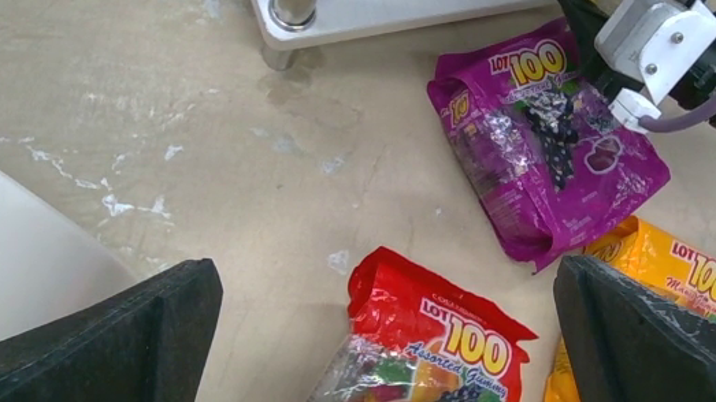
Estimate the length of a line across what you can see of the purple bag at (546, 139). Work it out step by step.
Actual size ≈ 16.3 cm
Edge pixels: (494, 45), (600, 235)
Apparent size = √((600 − 494)² + (235 − 45)²) = 218 px
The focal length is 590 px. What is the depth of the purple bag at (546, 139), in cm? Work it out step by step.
Distance from the camera = focal length × actual size / apparent size = 590 × 16.3 / 218 = 44.1 cm
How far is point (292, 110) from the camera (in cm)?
42.5
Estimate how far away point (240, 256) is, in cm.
38.6
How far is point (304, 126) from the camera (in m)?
0.425
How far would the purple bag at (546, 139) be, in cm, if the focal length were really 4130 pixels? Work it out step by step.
Distance from the camera = focal length × actual size / apparent size = 4130 × 16.3 / 218 = 308.8 cm
